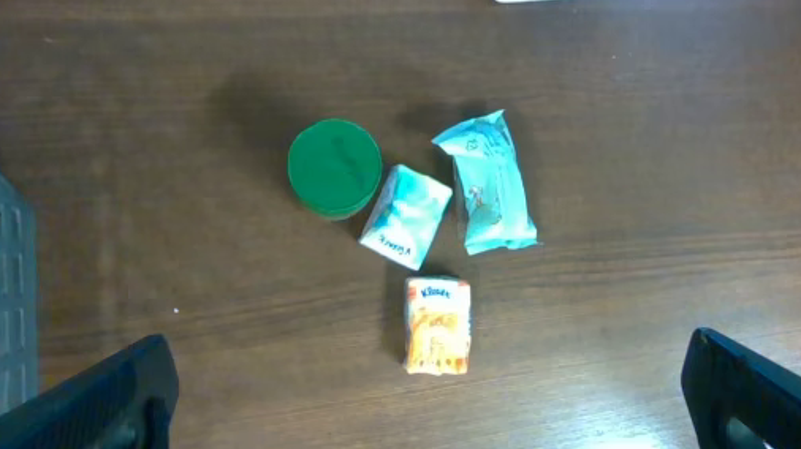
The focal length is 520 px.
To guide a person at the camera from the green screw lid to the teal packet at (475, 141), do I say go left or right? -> Right
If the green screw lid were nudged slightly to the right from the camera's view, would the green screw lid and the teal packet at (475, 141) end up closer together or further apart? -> Closer together
